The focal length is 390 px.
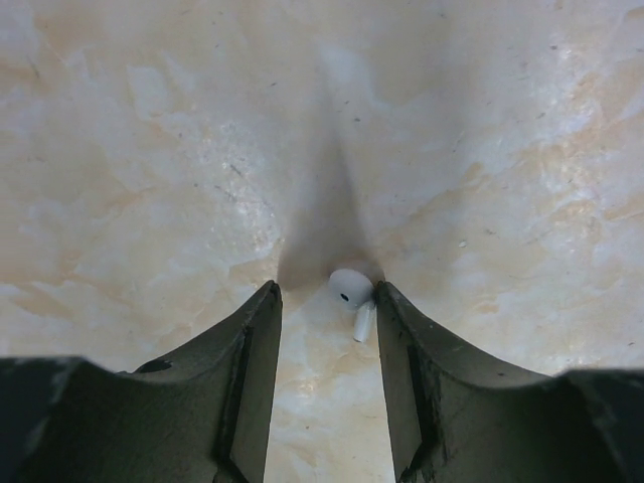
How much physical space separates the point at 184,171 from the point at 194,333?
7.2 centimetres

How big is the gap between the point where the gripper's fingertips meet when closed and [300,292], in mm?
13

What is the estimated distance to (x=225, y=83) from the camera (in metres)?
0.127

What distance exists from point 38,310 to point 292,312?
11.9cm

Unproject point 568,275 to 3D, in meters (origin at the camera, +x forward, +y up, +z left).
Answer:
(0.139, -0.012, -0.086)

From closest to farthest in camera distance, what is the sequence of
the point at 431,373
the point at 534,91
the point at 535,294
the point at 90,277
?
the point at 431,373
the point at 534,91
the point at 535,294
the point at 90,277

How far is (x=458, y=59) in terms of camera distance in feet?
0.379

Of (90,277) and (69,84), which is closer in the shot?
(69,84)

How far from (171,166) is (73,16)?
0.054 metres

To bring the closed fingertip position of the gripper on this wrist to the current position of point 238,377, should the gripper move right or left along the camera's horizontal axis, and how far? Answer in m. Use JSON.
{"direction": "left", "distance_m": 0.020}

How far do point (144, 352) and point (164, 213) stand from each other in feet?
0.239

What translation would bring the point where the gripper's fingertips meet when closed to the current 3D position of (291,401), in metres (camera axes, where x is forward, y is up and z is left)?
(0.032, -0.055, 0.018)

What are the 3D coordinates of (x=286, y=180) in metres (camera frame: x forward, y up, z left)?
(0.138, 0.021, 0.014)

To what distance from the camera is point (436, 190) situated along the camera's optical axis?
5.21 inches

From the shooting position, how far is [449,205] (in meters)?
0.134

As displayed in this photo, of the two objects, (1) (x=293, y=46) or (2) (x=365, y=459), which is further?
(2) (x=365, y=459)

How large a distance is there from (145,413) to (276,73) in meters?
0.106

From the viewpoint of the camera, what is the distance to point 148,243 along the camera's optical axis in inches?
6.11

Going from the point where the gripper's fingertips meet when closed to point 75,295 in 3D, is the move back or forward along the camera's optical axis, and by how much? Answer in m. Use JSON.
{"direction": "forward", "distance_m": 0.022}

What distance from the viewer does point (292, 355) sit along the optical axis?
0.557ft

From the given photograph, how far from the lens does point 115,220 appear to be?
153 mm

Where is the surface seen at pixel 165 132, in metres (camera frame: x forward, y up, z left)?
(0.136, 0.038, 0.056)

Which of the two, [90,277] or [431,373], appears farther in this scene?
[90,277]

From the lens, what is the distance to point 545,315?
146 mm

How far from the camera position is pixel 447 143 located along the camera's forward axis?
126mm

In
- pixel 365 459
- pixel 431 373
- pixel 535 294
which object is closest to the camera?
pixel 431 373

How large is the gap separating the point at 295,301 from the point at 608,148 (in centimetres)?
11.9
